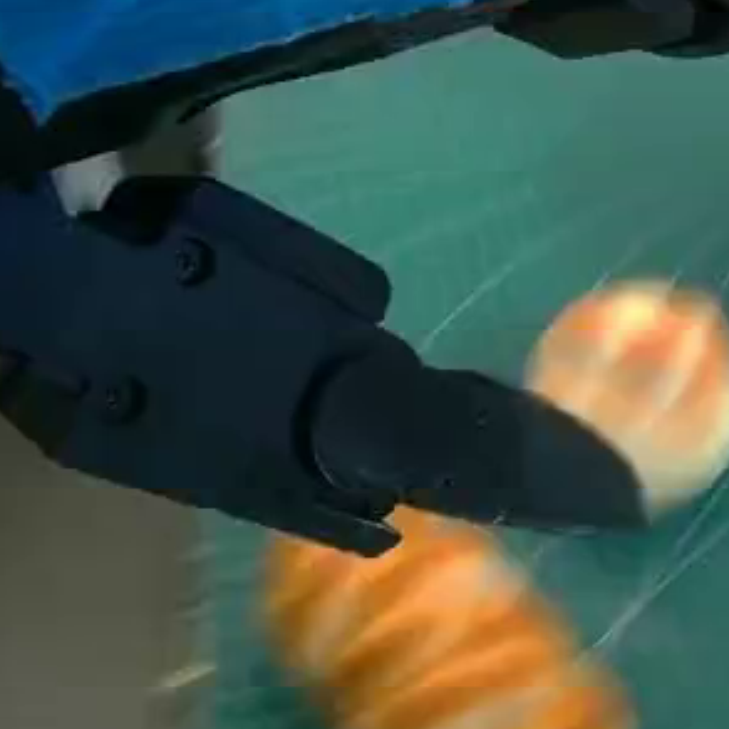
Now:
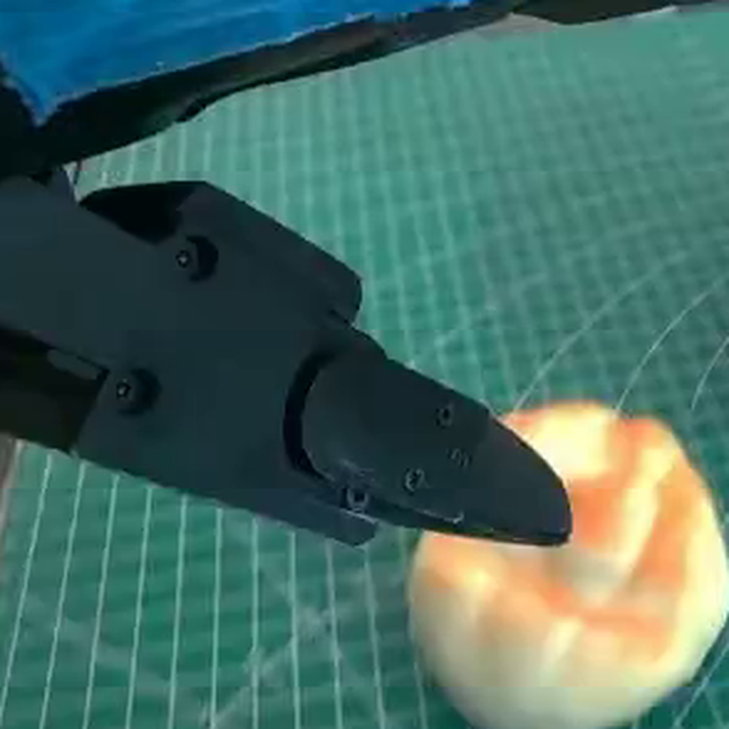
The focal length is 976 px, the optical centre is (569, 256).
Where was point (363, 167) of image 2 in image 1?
[442, 124]
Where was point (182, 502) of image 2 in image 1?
hidden
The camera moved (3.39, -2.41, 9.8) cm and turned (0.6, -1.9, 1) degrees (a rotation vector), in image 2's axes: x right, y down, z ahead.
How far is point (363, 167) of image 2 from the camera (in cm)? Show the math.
Match in image 1: (442, 124)
Lens distortion: small
Corrected for the turn = (442, 124) rotated by (-0.6, 1.9, -1) degrees = (473, 137)
Shift in x = 473 − 363 = 110 px
Pixels from centre = 473 − 569 = -96 px
Depth = (focal length × move right − pixels from centre × move ahead) / shift = (976 × 3.39 − (-96) × 9.8) / 110 = (3308.64 − (-940.8)) / 110 = 4249.44 / 110 = 38.6 cm
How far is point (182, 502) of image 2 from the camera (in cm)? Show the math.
Match in image 1: hidden, so can't triangulate
Depth ≈ 27.1 cm
